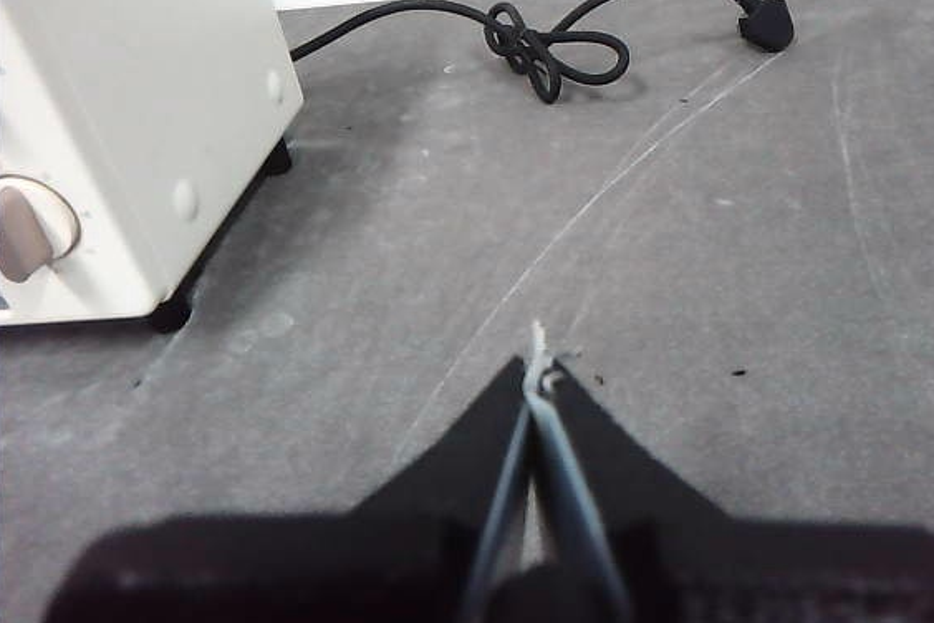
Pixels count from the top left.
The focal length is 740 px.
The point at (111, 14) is 13.7 cm above the work surface.
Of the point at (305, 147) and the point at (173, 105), the point at (173, 105) is higher.
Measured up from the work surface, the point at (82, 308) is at 3.6 cm.
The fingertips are 11.5 cm off the work surface.
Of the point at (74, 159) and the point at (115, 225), the point at (74, 159) is higher.
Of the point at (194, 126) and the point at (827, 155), the point at (194, 126) is higher.
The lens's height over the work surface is 21.1 cm.
